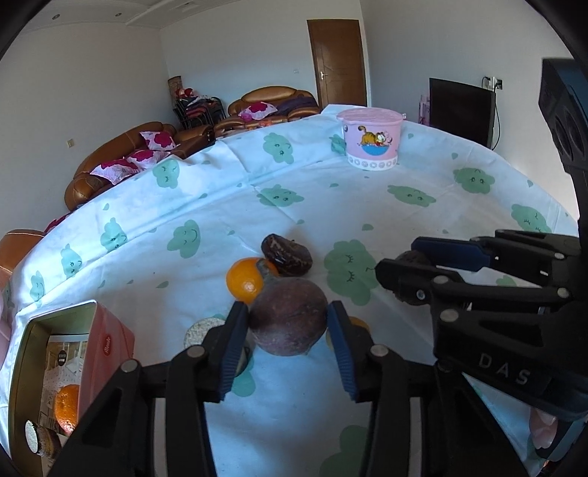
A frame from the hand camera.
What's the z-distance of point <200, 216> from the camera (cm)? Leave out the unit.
27.7
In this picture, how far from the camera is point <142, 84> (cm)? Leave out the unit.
236.8
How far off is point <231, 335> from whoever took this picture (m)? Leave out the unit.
0.085
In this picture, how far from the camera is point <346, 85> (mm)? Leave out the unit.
3320
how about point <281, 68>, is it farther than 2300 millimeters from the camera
yes
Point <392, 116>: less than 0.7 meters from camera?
yes
